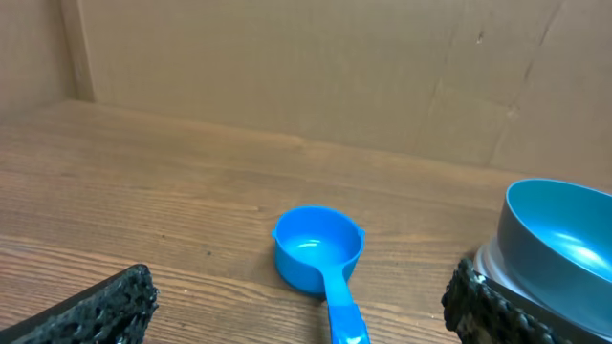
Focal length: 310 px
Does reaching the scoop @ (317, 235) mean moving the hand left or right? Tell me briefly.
Confirmed: right.
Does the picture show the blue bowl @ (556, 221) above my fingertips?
Yes.
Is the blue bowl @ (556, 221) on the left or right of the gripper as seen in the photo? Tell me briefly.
Right!
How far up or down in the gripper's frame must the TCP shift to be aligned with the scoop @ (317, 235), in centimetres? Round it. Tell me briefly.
You'd move 14 cm down.
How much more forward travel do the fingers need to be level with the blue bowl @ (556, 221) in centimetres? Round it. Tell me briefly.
The blue bowl @ (556, 221): 22 cm.
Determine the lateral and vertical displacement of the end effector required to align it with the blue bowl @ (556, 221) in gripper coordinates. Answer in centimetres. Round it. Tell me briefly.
Move 28 cm right and 13 cm down.
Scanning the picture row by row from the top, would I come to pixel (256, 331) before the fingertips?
No.
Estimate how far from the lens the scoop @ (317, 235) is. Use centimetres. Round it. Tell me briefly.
I'd say 35 cm.
